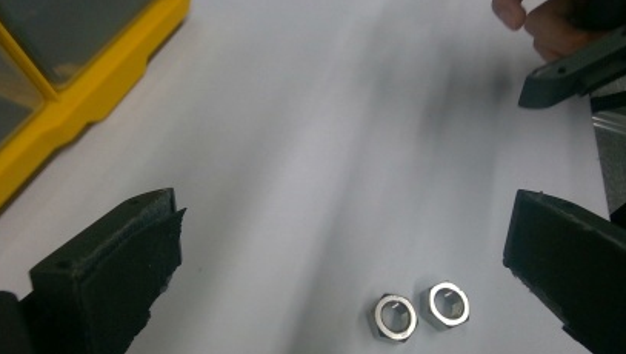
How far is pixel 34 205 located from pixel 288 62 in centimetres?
19.0

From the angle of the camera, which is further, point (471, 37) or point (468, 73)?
point (471, 37)

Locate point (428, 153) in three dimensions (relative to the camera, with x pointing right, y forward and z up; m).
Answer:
(0.079, 0.229, 0.016)

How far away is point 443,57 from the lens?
11.08 inches

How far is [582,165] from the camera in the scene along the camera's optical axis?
0.233m

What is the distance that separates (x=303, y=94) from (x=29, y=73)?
0.522 feet

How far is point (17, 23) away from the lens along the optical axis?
161 mm

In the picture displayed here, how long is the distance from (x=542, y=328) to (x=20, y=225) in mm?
284

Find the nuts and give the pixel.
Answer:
(434, 308)

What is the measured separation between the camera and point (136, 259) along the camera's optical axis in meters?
0.070

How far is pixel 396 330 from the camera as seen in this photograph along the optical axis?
165 mm

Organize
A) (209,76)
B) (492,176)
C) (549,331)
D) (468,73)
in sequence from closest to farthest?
1. (549,331)
2. (492,176)
3. (209,76)
4. (468,73)

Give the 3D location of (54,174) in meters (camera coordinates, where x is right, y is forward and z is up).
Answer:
(-0.153, 0.196, 0.001)

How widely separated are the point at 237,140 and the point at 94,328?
0.170 meters

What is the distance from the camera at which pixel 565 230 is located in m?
0.073

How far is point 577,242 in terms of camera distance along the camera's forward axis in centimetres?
7.0

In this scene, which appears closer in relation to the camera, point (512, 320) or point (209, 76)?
point (512, 320)

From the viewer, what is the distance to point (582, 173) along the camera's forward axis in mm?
230
